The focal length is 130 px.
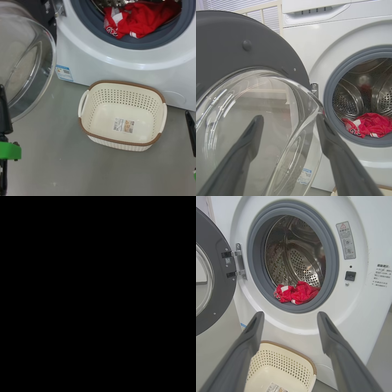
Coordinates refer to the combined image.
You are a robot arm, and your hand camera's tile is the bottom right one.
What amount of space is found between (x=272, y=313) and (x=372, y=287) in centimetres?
37.2

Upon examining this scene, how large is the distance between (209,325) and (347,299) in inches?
19.46

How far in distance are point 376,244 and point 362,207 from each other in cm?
7.4

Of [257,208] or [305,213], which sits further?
[257,208]

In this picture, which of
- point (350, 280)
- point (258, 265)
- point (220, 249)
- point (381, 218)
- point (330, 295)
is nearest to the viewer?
point (381, 218)

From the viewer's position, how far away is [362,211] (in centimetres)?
26.8

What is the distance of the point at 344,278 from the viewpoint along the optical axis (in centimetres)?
34.8

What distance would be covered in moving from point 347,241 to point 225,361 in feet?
1.09

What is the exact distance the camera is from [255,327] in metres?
0.08

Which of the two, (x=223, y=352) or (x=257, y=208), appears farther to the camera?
(x=223, y=352)

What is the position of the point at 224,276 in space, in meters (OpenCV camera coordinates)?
(-0.258, -0.064, 0.481)

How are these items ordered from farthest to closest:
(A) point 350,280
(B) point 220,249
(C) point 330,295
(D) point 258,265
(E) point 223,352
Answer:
(E) point 223,352 → (D) point 258,265 → (B) point 220,249 → (C) point 330,295 → (A) point 350,280

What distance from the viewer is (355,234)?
0.991 ft

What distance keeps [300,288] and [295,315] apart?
0.10 metres

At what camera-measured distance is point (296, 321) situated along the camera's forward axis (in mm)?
493

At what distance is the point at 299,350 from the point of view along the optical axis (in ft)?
1.68

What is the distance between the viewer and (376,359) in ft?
2.14

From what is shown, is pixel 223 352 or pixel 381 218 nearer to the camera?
pixel 381 218

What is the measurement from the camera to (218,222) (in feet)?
1.61

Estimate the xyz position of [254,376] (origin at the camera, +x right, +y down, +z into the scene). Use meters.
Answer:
(-0.179, 0.367, 0.555)

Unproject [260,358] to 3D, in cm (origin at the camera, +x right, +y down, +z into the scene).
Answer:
(-15.4, 29.8, 58.6)

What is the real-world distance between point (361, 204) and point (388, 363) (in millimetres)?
707

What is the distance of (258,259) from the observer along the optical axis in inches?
20.88
